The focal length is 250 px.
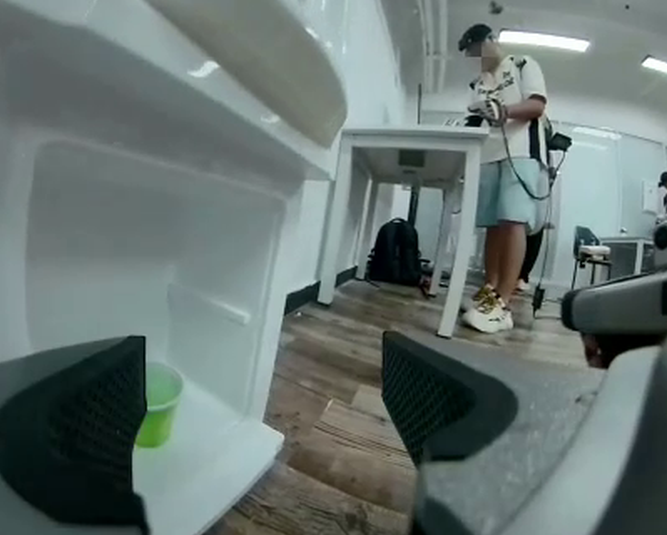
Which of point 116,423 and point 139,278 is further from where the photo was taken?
point 139,278

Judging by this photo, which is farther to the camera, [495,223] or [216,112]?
[495,223]

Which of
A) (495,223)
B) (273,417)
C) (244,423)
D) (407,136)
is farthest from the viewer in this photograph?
(495,223)

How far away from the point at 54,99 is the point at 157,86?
0.145 feet

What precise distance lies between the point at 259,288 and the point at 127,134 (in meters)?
0.213

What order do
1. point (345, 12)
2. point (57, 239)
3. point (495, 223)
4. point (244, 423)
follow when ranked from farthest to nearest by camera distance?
1. point (495, 223)
2. point (244, 423)
3. point (345, 12)
4. point (57, 239)

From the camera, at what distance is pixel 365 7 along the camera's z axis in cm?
116.1

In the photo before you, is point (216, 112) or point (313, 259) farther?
point (313, 259)

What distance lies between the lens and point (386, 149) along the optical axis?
987 millimetres

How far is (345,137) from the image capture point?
992mm

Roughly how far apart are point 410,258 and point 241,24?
200.3 centimetres

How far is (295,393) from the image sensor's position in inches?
20.26

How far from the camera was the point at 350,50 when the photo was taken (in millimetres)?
1028

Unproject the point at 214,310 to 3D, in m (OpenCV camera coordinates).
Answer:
(-0.146, 0.059, 0.298)

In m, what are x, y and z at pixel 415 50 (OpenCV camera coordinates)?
(1.350, -2.939, 2.790)

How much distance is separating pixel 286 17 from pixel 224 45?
34 mm

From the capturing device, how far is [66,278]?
174 mm

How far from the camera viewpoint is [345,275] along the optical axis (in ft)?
5.331

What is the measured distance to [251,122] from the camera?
11.8 centimetres

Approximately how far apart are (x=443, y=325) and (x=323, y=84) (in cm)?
97.2

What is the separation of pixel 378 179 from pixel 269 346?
1.624 m

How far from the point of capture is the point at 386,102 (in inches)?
80.70

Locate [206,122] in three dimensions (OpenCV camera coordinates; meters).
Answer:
(-0.063, -0.073, 0.103)
